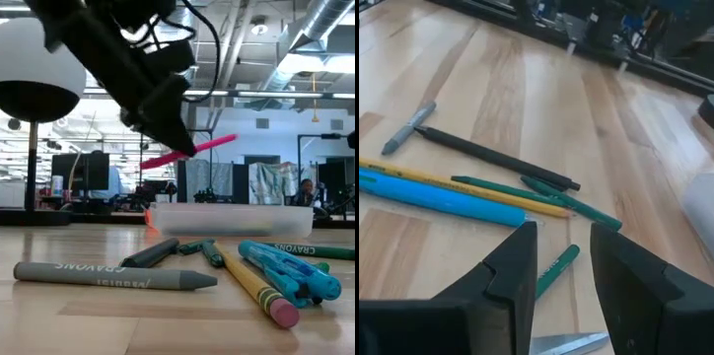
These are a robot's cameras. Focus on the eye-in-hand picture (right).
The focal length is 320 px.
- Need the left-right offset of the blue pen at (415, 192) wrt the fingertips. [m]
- 0.086 m to the left
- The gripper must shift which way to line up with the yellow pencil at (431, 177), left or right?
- Left
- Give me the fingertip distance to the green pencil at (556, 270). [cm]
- Approximately 9.8 cm
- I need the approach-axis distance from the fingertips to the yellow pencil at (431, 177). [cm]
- Approximately 11.3 cm
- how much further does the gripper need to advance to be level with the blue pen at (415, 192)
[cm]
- Approximately 9.2 cm
